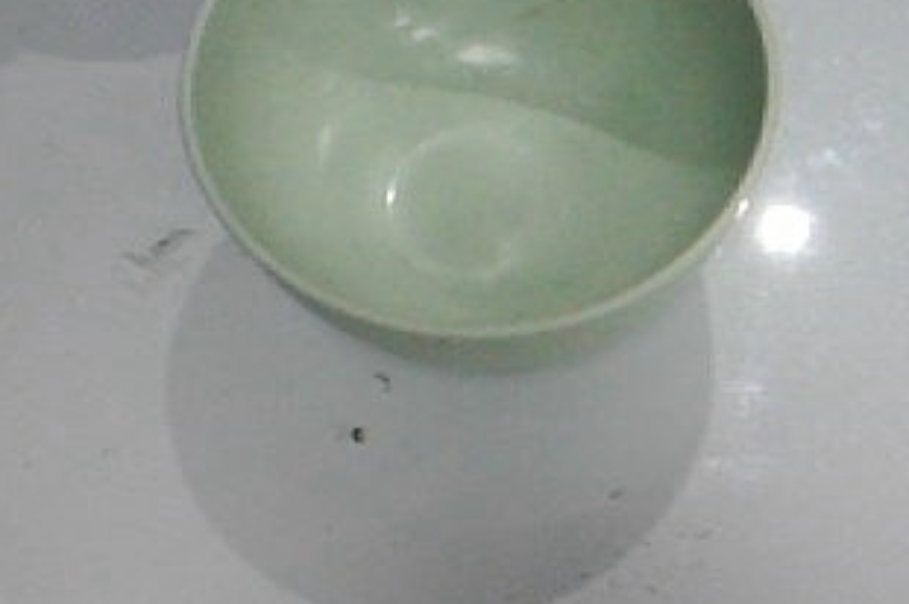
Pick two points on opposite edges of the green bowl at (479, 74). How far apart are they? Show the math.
True size: about 12.9 cm
Edges: (183, 96), (766, 96)
Size in pixels = 766 - 183 = 583 px
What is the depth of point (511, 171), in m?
0.374
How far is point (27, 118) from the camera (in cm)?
39.1
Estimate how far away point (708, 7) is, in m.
0.343
